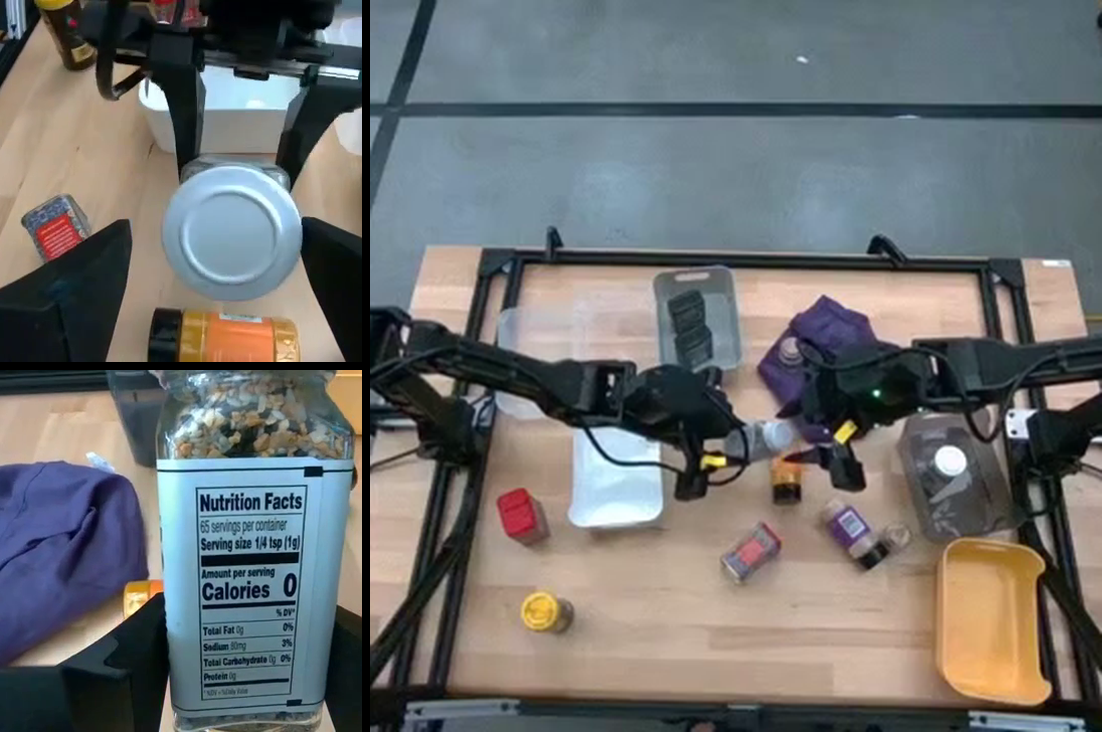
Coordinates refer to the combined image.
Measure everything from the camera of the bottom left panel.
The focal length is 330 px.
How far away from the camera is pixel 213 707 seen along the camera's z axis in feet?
0.278

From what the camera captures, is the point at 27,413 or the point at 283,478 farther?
the point at 27,413

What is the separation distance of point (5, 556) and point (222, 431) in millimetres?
277

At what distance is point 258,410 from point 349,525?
28.6 cm

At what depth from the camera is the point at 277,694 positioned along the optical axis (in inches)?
3.27

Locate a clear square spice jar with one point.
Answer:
(244, 521)

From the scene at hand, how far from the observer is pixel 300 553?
0.233 feet

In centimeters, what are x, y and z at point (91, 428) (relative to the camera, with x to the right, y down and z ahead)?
(-11.4, -15.6, 42.4)

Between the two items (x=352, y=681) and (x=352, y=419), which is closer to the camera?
(x=352, y=681)

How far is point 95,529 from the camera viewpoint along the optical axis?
0.298m

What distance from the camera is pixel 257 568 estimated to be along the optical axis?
2.85 inches

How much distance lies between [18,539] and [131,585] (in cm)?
13.1

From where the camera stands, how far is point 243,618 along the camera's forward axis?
0.076 metres

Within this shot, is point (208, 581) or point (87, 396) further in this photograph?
point (87, 396)

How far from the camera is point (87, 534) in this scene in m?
0.293

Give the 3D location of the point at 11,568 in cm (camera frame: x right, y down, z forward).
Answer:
(-14.1, 1.5, 28.1)

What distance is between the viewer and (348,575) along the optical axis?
0.275m

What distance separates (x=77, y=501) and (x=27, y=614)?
0.117 m
